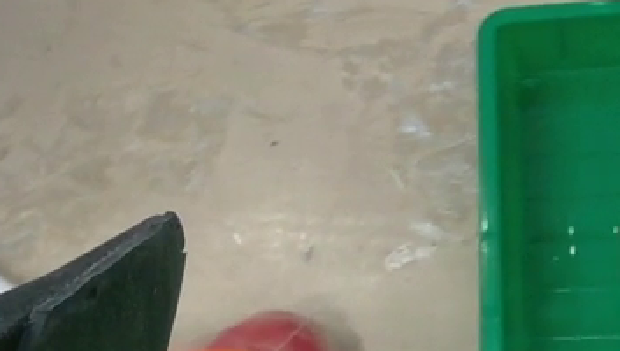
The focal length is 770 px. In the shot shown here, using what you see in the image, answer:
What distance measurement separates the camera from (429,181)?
1.610 ft

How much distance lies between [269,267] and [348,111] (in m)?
0.118

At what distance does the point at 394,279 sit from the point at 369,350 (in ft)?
0.145

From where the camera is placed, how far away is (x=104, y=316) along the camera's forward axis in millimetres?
117

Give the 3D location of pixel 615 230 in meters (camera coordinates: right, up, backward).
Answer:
(0.180, -0.033, -0.434)

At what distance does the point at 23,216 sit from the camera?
59.3 centimetres

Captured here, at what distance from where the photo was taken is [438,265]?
0.469 meters

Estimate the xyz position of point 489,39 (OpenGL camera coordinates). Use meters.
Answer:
(0.108, 0.081, -0.444)

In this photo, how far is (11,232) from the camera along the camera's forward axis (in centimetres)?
59.1

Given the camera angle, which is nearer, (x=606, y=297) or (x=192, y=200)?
(x=606, y=297)

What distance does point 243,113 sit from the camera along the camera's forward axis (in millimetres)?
561

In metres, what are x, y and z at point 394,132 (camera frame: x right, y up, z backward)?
(0.058, 0.029, -0.513)

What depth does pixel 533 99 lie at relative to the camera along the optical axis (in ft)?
1.588

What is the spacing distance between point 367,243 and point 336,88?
118 mm

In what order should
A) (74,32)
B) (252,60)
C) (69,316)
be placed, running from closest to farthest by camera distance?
(69,316) → (252,60) → (74,32)

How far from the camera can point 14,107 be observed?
0.637m

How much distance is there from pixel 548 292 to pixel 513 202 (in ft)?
0.182

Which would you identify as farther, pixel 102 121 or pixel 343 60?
pixel 102 121

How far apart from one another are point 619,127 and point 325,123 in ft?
0.646

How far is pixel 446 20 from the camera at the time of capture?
0.531 m

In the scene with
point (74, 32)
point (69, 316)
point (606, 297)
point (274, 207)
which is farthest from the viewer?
point (74, 32)

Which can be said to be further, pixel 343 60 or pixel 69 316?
pixel 343 60

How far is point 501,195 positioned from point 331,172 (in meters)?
0.139
